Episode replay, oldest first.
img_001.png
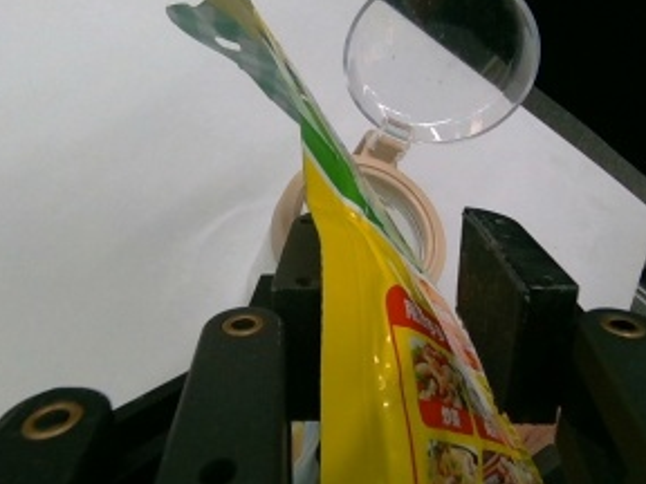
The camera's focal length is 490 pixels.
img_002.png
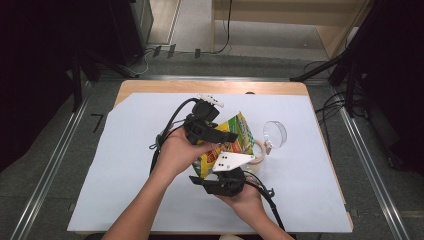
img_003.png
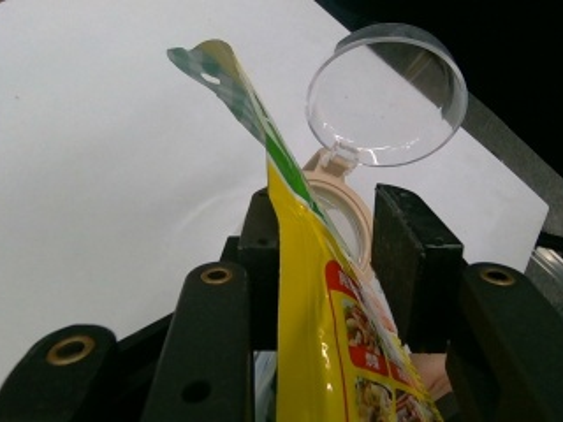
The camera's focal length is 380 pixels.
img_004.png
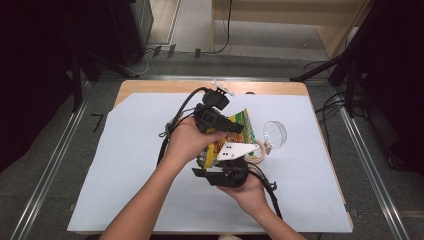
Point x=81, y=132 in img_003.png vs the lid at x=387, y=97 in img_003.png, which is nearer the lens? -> The lid at x=387, y=97 in img_003.png.
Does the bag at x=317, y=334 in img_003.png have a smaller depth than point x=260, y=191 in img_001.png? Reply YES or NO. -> YES.
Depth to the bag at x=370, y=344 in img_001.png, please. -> 7 centimetres.
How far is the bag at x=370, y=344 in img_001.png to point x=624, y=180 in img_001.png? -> 154 centimetres.
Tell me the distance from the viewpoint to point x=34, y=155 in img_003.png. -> 28 centimetres.
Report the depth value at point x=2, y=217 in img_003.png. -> 26 centimetres.
